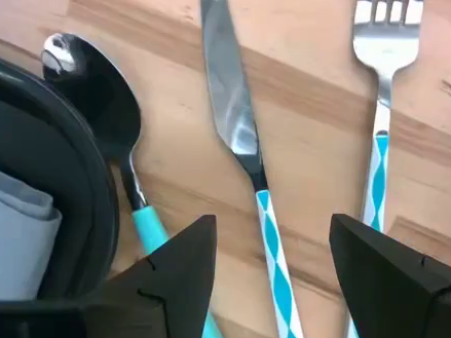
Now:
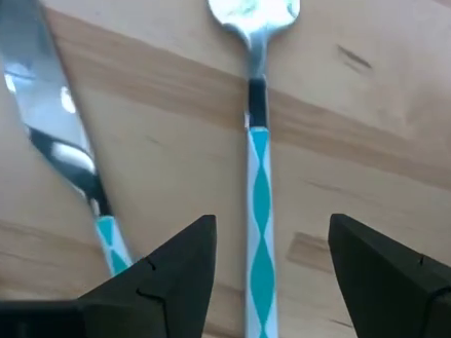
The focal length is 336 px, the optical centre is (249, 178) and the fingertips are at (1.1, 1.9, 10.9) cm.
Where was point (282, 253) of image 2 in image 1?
[386, 230]
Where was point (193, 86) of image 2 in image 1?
[335, 104]
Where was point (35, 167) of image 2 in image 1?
[216, 151]
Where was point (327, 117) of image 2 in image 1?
[429, 131]
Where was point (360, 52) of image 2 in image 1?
out of view
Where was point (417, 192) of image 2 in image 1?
out of view
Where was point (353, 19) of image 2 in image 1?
out of view
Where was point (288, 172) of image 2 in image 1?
[396, 169]
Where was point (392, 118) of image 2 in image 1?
out of view
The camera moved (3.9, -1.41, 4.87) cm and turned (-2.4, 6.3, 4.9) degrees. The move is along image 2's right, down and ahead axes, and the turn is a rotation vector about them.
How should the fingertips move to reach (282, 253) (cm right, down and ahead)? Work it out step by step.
In image 1: (386, 230)
Lens distortion: small
Corrected for the turn = (386, 230) rotated by (2.4, -6.3, -4.9) degrees = (347, 204)
Disparity in x = 347 - 282 = 65 px
Pixels from centre = 347 - 249 = 98 px
Depth = (focal length · move right - pixels from centre · move ahead) / disparity = (336 · 3.9 - 98 · 4.87) / 65 = (1310.4 - 477.26) / 65 = 833.14 / 65 = 12.8 cm
Right of the camera = (x - centre x) · depth / focal length = (282 - 249) · 12.8 / 336 = 1.3 cm
Down from the camera = (y - centre y) · depth / focal length = (253 - 178) · 12.8 / 336 = 2.9 cm
Offset = (right, down, depth) - fingertips = (1.3, 2.9, 12.8) - (1.1, 1.9, 10.9) = (0.2, 1.0, 1.9) cm
Between the fingers? maybe
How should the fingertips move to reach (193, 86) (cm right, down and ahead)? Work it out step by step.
In image 1: (335, 104)
Lens distortion: small
Corrected for the turn = (335, 104) rotated by (2.4, -6.3, -4.9) degrees = (290, 85)
Disparity in x = 290 - 193 = 97 px
Pixels from centre = 290 - 249 = 41 px
Depth = (focal length · move right - pixels from centre · move ahead) / disparity = (336 · 3.9 - 41 · 4.87) / 97 = (1310.4 - 199.67) / 97 = 1110.73 / 97 = 11.5 cm
Right of the camera = (x - centre x) · depth / focal length = (193 - 249) · 11.5 / 336 = -1.9 cm
Down from the camera = (y - centre y) · depth / focal length = (86 - 178) · 11.5 / 336 = -3.1 cm
Offset = (right, down, depth) - fingertips = (-1.9, -3.1, 11.5) - (1.1, 1.9, 10.9) = (-3.0, -5.0, 0.6) cm
Between the fingers? no
